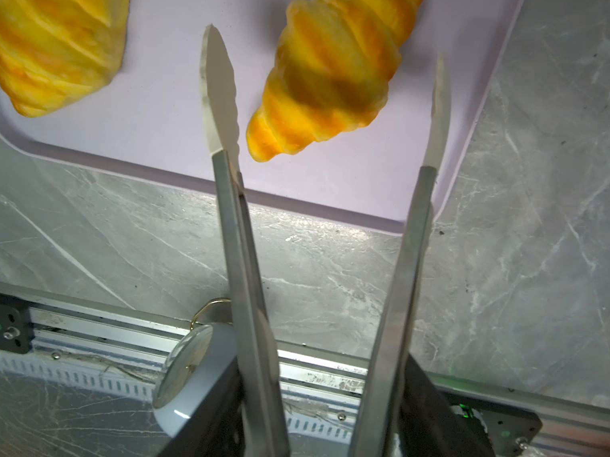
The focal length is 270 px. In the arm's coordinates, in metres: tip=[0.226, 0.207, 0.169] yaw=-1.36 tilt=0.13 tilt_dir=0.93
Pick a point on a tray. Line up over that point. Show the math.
Tray: pixel (131, 131)
Spot straight below the gripper: (333, 202)
Error right in the image ≈ -0.171 m
Error up in the image ≈ 0.057 m
Image right, in the arm's axes = (cos(yaw), sin(yaw)) = (cos(-1.36), sin(-1.36)) = (0.209, -0.978)
Image up, in the arm's axes = (-sin(yaw), cos(yaw)) = (0.978, 0.209)
Move = error right × image right + error up × image up = -0.171 × (0.209, -0.978) + 0.057 × (0.978, 0.209) = (0.020, 0.179) m
Goal = tip + move = (0.226, 0.207) + (0.020, 0.179) = (0.246, 0.386) m
Distance to move = √(0.020² + 0.179²) = 0.180 m
Lined up to begin with (within 0.02 m)? 0.180 ≥ 0.02, so no
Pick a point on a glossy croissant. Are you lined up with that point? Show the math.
Glossy croissant: pixel (53, 22)
Spot straight below the gripper: (333, 202)
Error right in the image ≈ -0.168 m
Error up in the image ≈ 0.121 m
Image right, in the arm's axes = (cos(yaw), sin(yaw)) = (cos(-1.36), sin(-1.36)) = (0.209, -0.978)
Image up, in the arm's axes = (-sin(yaw), cos(yaw)) = (0.978, 0.209)
Move = error right × image right + error up × image up = -0.168 × (0.209, -0.978) + 0.121 × (0.978, 0.209) = (0.083, 0.190) m
Goal = tip + move = (0.226, 0.207) + (0.083, 0.190) = (0.309, 0.397) m
Distance to move = √(0.083² + 0.190²) = 0.207 m
Lined up (within 0.02 m)? 0.207 ≥ 0.02, so no
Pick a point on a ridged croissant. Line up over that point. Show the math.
Ridged croissant: pixel (345, 34)
Spot straight below the gripper: (333, 202)
Error right in the image ≈ 0.005 m
Error up in the image ≈ 0.111 m
Image right, in the arm's axes = (cos(yaw), sin(yaw)) = (cos(-1.36), sin(-1.36)) = (0.209, -0.978)
Image up, in the arm's axes = (-sin(yaw), cos(yaw)) = (0.978, 0.209)
Move = error right × image right + error up × image up = 0.005 × (0.209, -0.978) + 0.111 × (0.978, 0.209) = (0.110, 0.018) m
Goal = tip + move = (0.226, 0.207) + (0.110, 0.018) = (0.336, 0.225) m
Distance to move = √(0.110² + 0.018²) = 0.111 m
Lined up to begin with (within 0.02 m)? 0.111 ≥ 0.02, so no
